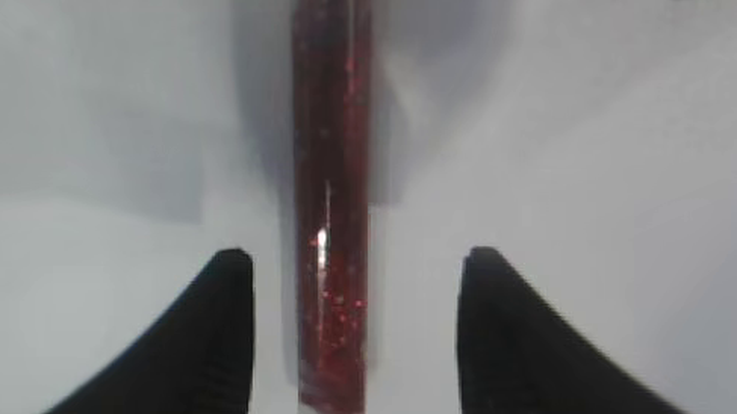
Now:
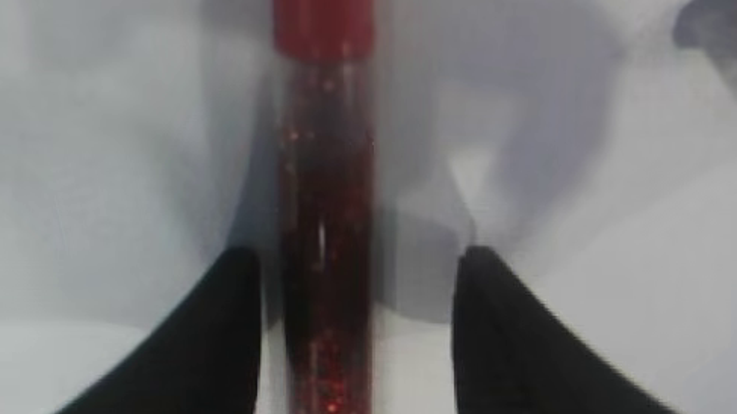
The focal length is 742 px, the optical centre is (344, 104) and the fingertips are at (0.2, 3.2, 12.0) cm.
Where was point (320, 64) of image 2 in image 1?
out of view
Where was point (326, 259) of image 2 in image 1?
[332, 127]
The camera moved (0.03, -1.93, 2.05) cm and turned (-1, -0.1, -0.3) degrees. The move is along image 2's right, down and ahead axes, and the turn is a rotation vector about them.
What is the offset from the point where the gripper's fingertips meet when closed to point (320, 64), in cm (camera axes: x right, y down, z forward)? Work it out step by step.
Match in image 1: out of view, so can't triangulate
Estimated depth ≈ 10.1 cm
Right of the camera = (x - centre x) × depth / focal length = (320 - 344) × 10.1 / 742 = -0.3 cm
Down from the camera = (y - centre y) × depth / focal length = (64 - 104) × 10.1 / 742 = -0.5 cm
From the fingertips = (right, down, depth) - fingertips = (-0.3, -0.5, 10.1) - (0.2, 3.2, 12.0) = (-0.5, -3.7, -1.9) cm
Would closing now pinch that exact spot? no
